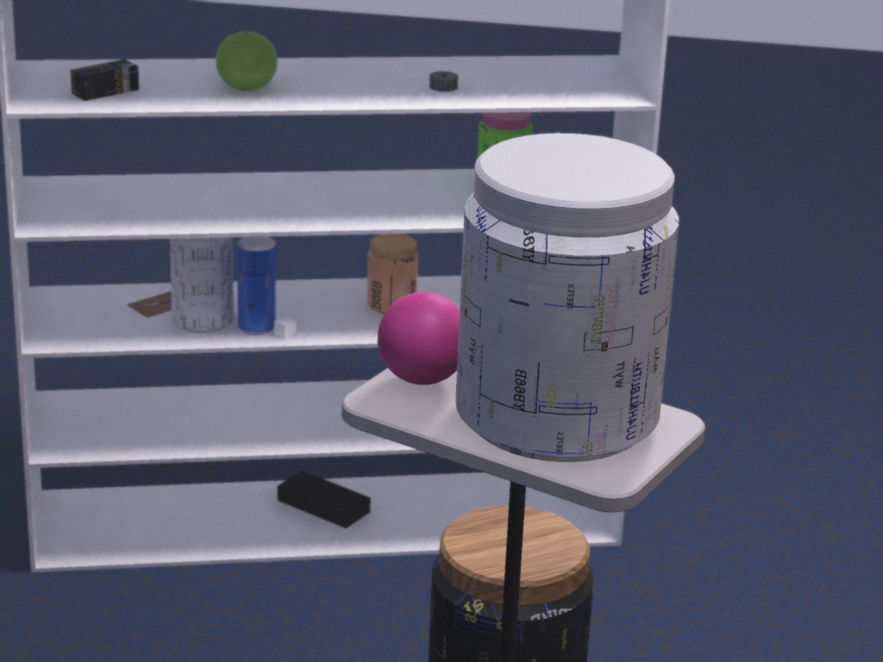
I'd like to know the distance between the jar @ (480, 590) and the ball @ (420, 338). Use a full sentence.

In the real scene, the jar @ (480, 590) and the ball @ (420, 338) are separated by 8.2 inches, point to point.

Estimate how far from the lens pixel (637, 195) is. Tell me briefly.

The distance from the camera to pixel (637, 195) is 29.2 inches.

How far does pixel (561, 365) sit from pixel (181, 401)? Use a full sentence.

Pixel (561, 365) lies at a distance from pixel (181, 401) of about 86.0 inches.

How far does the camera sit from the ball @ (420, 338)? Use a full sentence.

In camera coordinates, the ball @ (420, 338) has a depth of 32.1 inches.

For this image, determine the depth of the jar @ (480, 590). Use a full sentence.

Seen from the camera, the jar @ (480, 590) lies at a depth of 38.5 inches.

